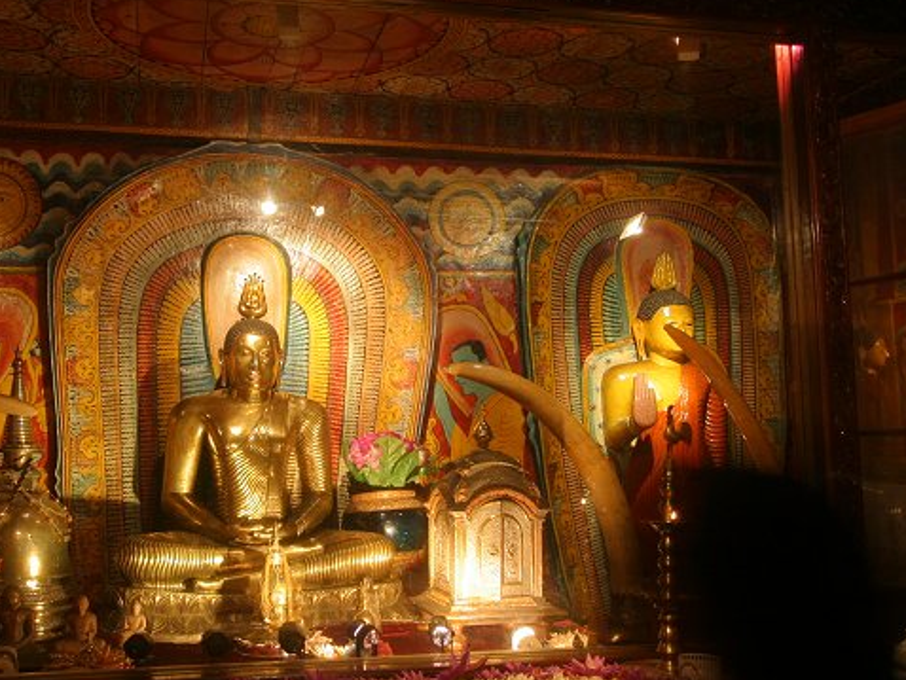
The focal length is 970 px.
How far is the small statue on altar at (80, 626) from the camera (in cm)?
392.8
